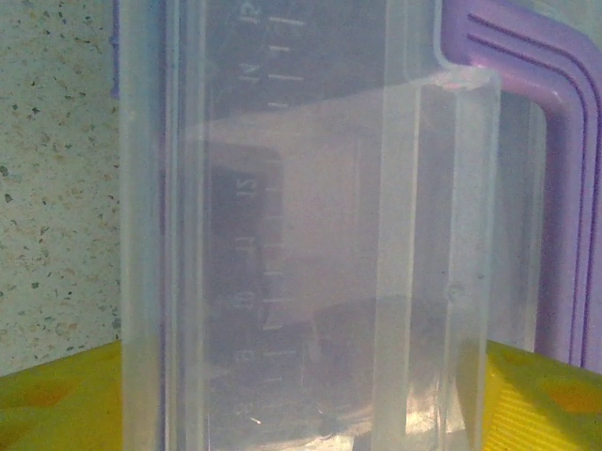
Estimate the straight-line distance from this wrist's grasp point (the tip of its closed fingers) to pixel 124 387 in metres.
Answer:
0.04

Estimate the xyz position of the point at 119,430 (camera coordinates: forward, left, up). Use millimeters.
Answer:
(76, 38, -43)

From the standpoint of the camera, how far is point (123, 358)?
0.07 metres

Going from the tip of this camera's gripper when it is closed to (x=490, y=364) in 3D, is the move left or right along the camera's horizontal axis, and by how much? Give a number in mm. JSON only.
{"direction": "right", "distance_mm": 39}

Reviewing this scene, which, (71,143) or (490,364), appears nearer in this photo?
(490,364)

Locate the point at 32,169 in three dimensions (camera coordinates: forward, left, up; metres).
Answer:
(0.159, 0.118, 0.024)

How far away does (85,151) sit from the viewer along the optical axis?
0.17 metres

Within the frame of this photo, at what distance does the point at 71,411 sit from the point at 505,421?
0.262 feet

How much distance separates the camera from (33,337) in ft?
0.54

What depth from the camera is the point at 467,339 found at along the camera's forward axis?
0.09 metres

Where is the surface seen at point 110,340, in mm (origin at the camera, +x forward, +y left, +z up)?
(174, 91, -56)

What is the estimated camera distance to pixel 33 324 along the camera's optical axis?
16.4 cm

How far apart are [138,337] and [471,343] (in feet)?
0.25

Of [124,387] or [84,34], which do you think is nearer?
[124,387]

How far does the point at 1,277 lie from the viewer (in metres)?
0.16

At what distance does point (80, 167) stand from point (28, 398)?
0.405 ft

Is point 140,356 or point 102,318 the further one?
point 102,318

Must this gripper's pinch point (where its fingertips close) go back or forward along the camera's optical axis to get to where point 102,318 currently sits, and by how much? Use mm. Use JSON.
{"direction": "forward", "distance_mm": 80}

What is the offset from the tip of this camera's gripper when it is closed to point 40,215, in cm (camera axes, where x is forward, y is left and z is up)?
(6.8, 11.7, 3.8)

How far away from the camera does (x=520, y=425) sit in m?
0.07

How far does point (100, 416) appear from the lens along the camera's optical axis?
0.07m

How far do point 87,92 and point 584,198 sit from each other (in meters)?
0.20

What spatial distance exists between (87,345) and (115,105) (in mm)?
113

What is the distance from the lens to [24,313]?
16.2cm
